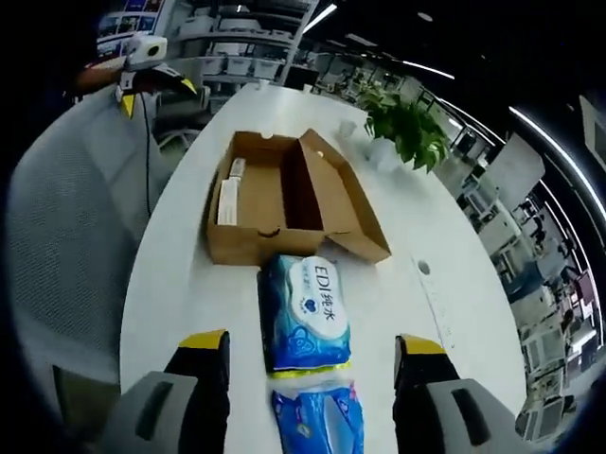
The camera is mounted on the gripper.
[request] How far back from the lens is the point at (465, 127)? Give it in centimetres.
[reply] Around 382.3cm
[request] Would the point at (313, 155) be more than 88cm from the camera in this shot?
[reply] No
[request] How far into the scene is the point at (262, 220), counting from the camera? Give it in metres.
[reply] Around 0.359m
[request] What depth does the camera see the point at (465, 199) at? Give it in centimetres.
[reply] Around 254.9cm
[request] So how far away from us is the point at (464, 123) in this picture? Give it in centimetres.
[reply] Around 378.5cm
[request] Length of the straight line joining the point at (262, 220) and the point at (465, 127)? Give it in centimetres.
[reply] Around 660.4cm
